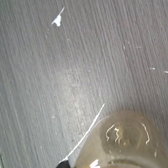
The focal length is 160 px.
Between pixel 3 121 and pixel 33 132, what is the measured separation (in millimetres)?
35

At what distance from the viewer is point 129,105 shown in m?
0.15

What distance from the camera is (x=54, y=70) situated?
17.7cm

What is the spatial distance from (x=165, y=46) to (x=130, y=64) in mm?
39

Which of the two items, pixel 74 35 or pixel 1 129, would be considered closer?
pixel 74 35

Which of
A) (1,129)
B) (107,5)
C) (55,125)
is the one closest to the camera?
(107,5)

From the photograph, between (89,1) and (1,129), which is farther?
(1,129)

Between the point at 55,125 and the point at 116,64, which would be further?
the point at 55,125

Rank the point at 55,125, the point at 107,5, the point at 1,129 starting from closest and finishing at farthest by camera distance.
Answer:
the point at 107,5 < the point at 55,125 < the point at 1,129

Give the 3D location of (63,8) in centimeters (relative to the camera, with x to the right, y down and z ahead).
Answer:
(-1.8, -7.2, 17.0)

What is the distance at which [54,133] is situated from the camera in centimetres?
18.1

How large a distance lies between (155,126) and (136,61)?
0.213ft

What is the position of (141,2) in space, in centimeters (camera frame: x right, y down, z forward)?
(5.6, -7.6, 14.4)

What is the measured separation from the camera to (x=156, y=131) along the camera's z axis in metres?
0.14

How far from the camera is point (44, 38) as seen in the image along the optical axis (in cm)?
17.8

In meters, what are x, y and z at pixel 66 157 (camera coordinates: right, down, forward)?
(-0.016, 0.072, 0.178)

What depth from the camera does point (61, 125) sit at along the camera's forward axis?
17.8 centimetres

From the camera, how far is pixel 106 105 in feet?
0.53

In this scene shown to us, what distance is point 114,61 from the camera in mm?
156

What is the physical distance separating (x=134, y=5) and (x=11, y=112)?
166mm

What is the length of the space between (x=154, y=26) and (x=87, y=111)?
10.6cm

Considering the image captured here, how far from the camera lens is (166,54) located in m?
0.14
